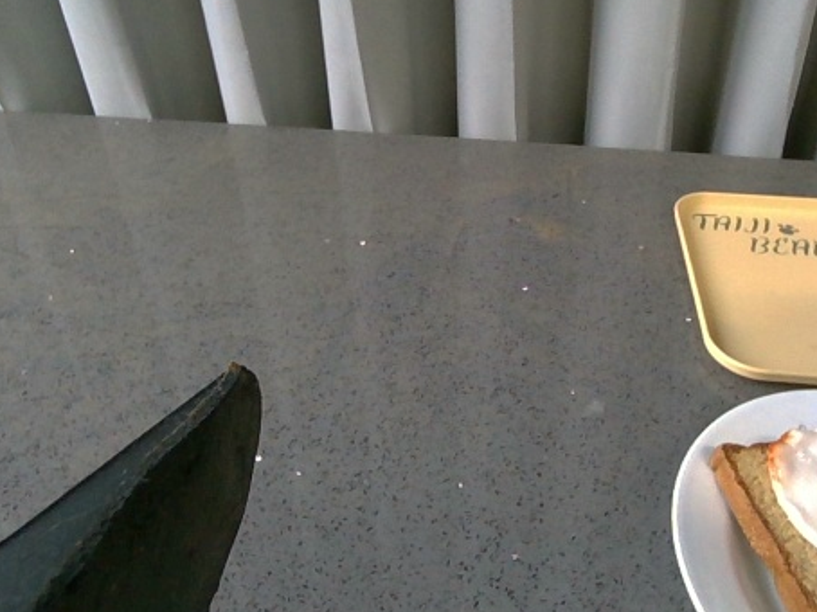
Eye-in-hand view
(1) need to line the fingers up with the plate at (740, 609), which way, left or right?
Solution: right
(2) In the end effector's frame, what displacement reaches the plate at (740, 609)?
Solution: 10.0 centimeters to the right, then 21.2 centimeters down, then 10.2 centimeters forward
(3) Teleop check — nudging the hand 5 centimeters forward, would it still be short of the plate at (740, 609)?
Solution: Yes
